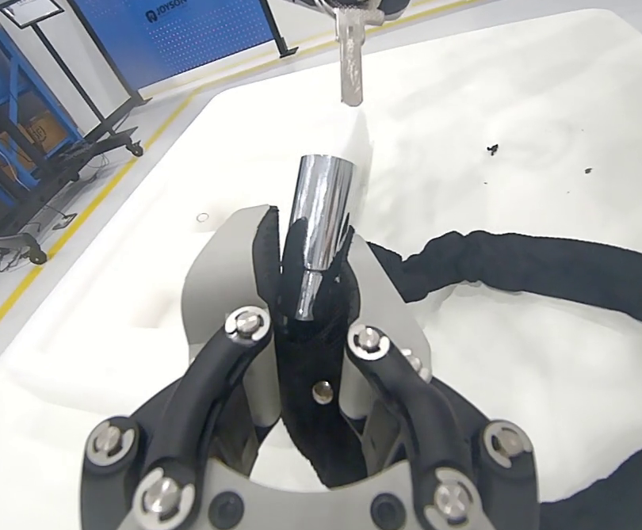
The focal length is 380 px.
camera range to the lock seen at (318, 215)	10.8 cm
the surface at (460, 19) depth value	224.7 cm
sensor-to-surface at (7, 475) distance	22.9 cm
